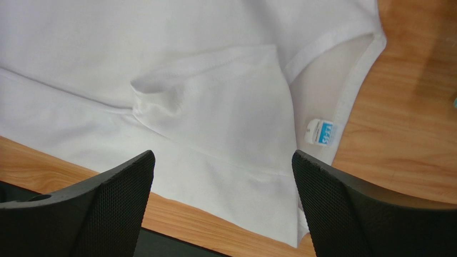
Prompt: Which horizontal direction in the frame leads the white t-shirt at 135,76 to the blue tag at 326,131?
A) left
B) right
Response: B)

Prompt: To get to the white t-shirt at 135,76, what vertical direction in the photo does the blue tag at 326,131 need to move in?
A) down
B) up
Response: B)

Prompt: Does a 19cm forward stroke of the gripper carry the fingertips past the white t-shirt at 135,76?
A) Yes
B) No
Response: A)

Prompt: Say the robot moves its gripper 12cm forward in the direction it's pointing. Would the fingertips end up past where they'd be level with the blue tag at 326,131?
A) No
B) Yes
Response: B)

